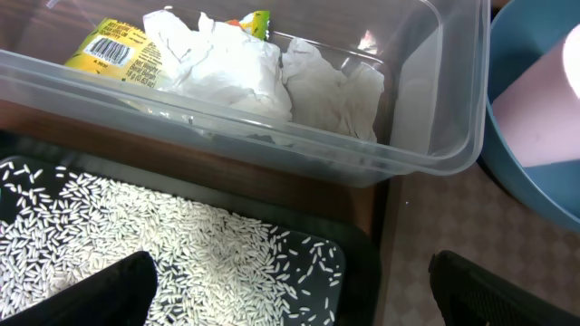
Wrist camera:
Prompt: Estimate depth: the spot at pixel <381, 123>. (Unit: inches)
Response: 9.0 in

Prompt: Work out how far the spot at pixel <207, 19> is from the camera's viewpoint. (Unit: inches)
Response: 8.0 in

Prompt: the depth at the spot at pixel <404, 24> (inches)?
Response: 8.1 in

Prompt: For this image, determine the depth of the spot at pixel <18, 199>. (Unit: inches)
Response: 7.6 in

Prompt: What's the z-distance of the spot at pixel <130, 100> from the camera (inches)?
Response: 4.9 in

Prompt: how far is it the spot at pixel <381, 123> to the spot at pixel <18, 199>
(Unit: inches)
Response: 10.1 in

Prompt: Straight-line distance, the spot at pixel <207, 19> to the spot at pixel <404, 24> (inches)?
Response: 5.4 in

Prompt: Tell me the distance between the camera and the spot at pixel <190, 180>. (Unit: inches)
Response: 8.2 in

